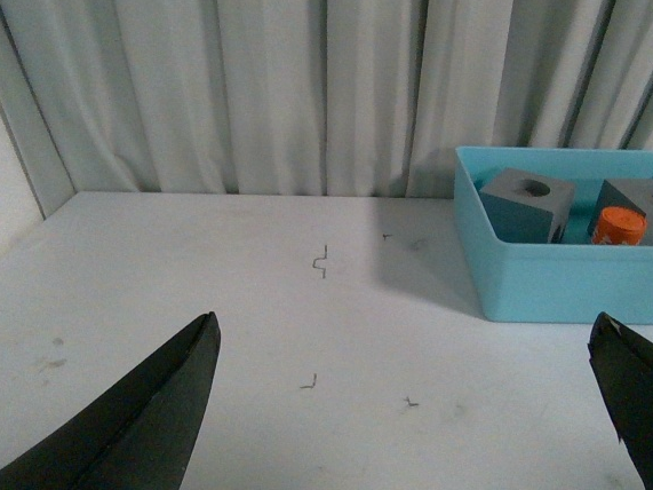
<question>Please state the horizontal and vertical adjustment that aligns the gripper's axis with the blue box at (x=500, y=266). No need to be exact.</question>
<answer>right 129mm, down 182mm</answer>
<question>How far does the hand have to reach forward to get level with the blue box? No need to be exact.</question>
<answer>275mm</answer>
